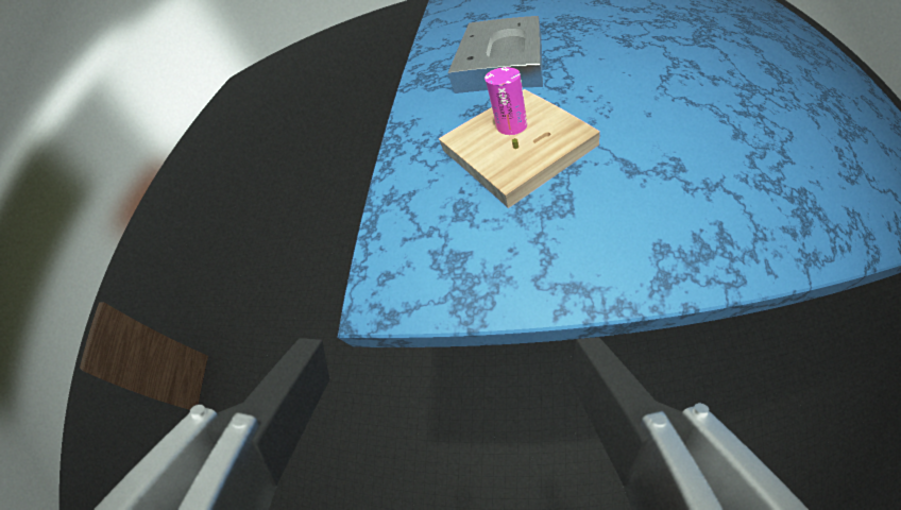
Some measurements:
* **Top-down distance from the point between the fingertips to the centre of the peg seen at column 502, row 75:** 241 millimetres
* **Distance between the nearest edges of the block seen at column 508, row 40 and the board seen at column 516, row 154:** 31 millimetres
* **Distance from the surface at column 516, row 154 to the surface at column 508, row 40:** 245 millimetres
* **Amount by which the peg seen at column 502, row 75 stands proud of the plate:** 56 millimetres
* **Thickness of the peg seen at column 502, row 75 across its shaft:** 30 millimetres
